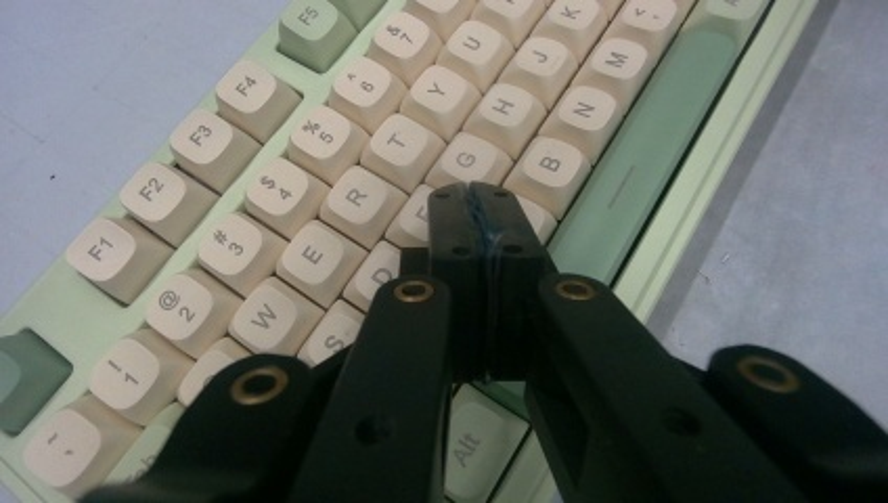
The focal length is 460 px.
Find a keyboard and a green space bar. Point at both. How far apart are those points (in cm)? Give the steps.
Keyboard: pixel (579, 101), depth ~ 12.2 cm
Green space bar: pixel (618, 198), depth ~ 11.2 cm
Difference across the image ~ 2.8 cm
Depth difference = 12.2 - 11.2 = 1.0 cm
Straight-line distance = sqrt(difference across the image**2 + depth difference**2) = sqrt(2.8**2 + 1.0**2) = 3.0 cm
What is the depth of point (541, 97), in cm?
12.5
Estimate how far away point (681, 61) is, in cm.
12.4
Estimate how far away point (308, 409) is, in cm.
6.1
